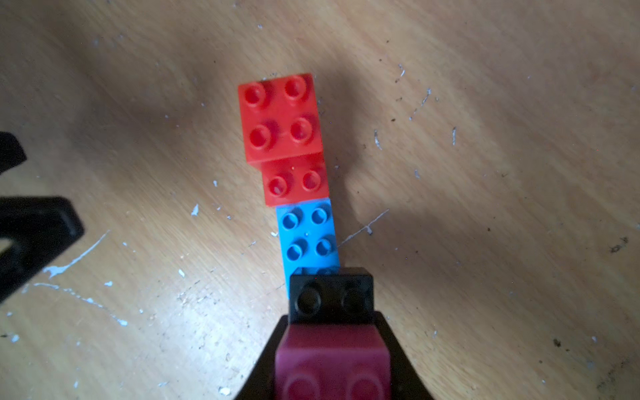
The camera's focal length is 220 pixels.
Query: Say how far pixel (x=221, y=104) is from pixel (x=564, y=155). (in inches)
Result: That's roughly 9.0 in.
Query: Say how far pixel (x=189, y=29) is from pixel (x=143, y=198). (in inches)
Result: That's roughly 4.5 in.
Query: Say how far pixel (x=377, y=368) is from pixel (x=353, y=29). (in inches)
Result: That's roughly 7.0 in.
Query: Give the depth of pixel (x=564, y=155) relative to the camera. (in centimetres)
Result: 14.6 cm, roughly.
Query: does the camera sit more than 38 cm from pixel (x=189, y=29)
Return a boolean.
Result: False
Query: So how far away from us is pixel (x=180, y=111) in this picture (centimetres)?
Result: Close to 15.4 cm.
